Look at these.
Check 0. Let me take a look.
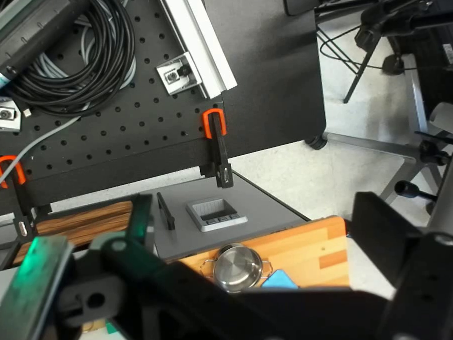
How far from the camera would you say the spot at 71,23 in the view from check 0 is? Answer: 42.7cm
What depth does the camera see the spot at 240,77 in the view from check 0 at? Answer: 56.7cm
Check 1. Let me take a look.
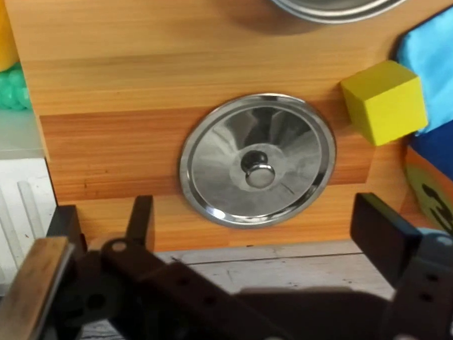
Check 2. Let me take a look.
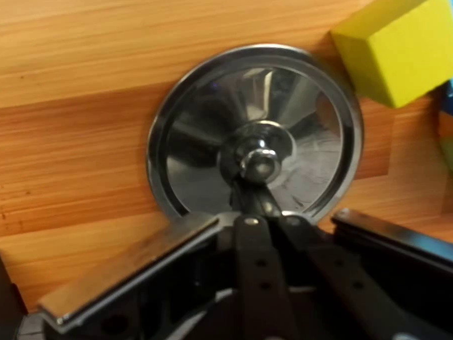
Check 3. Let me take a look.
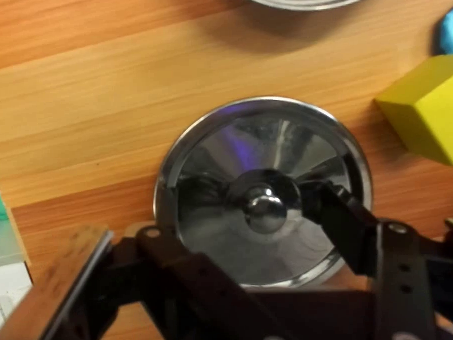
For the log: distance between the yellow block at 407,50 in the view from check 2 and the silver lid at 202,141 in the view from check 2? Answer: 7.8cm
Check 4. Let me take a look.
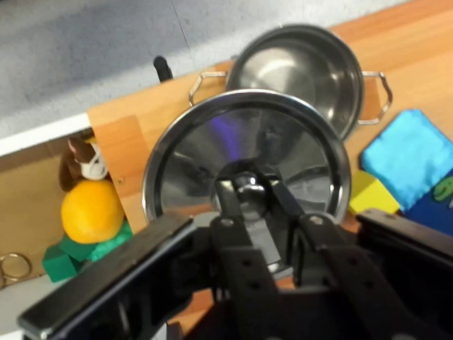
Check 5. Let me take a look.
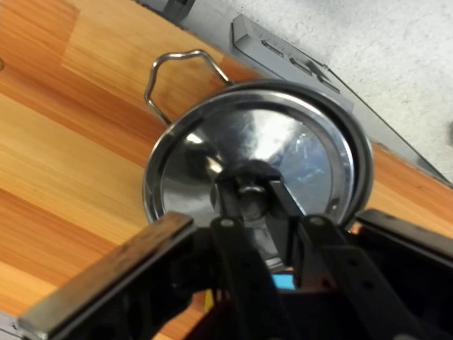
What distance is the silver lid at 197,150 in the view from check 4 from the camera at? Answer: 17.4cm
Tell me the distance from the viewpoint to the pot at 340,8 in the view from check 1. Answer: 17.5cm
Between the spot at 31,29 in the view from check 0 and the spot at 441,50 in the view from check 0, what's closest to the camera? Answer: the spot at 31,29 in the view from check 0
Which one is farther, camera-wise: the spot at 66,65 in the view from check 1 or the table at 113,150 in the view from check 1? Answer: the table at 113,150 in the view from check 1
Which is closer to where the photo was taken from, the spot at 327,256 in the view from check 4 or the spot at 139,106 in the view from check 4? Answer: the spot at 327,256 in the view from check 4
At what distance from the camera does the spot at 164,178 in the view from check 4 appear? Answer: 17.7cm
